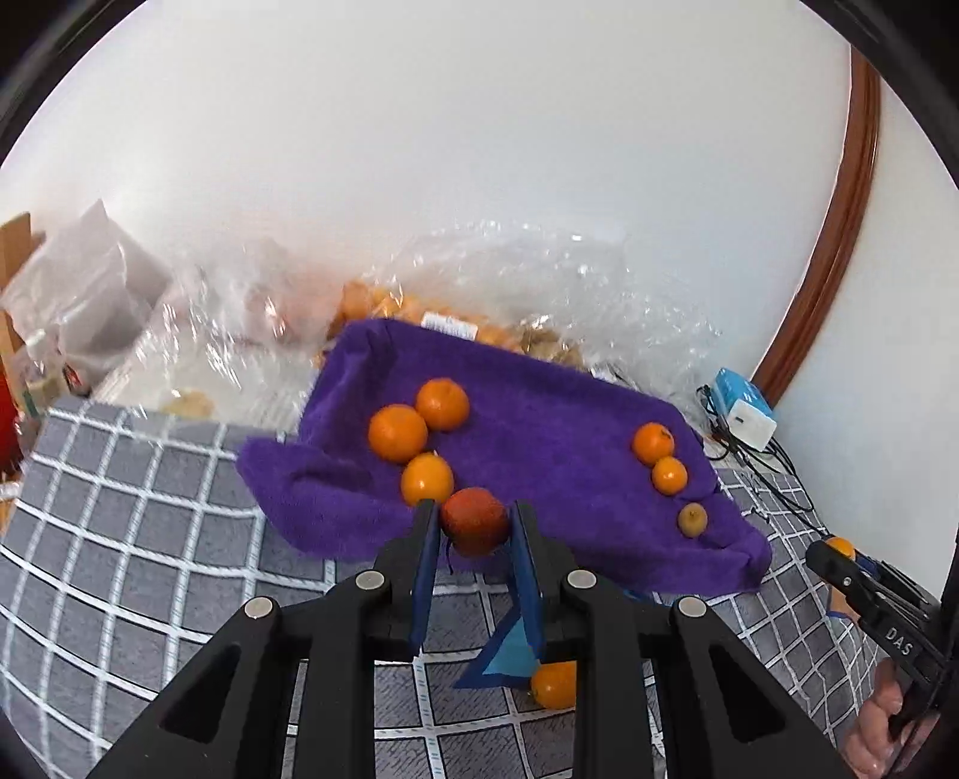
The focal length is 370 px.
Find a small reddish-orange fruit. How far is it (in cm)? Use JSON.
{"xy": [474, 525], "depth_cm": 11.8}
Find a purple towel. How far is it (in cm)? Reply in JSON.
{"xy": [540, 432], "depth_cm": 31.7}
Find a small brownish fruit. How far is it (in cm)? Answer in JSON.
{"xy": [693, 519], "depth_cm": 25.3}
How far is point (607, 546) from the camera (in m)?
0.195
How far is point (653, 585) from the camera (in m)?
0.212
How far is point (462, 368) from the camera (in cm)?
33.9
